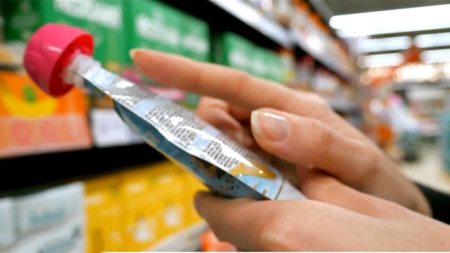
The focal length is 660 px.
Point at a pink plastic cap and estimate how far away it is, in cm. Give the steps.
Location: (55, 55)
Edges: (37, 83), (72, 27)
Size in pixels = √((72 − 37)² + (83 − 27)²) = 66 px
Physical size ≈ 3.1 cm
Depth = focal length × physical size ÷ size in pixels = 660 × 3.1 ÷ 66 = 31.0 cm
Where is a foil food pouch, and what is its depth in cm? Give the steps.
Location: (165, 124)
Edges: (31, 40), (295, 198)
Size in pixels = √((295 − 31)² + (198 − 40)²) = 308 px
Physical size ≈ 13.9 cm
Depth = focal length × physical size ÷ size in pixels = 660 × 13.9 ÷ 308 = 29.8 cm
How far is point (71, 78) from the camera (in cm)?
31.6
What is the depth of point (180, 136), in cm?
29.2
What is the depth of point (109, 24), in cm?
45.3
